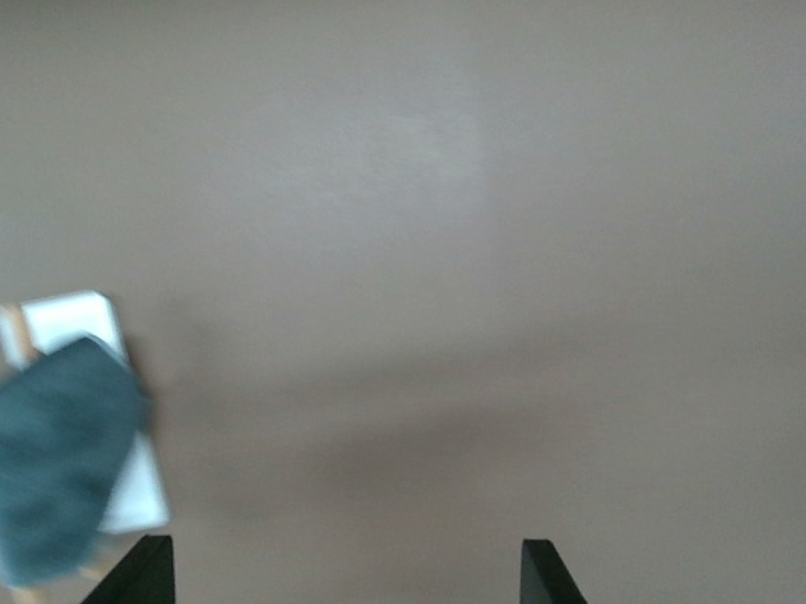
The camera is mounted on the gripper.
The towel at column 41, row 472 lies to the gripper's left.
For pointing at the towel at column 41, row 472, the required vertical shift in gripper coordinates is down.
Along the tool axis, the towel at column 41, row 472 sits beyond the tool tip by 29.5 cm.
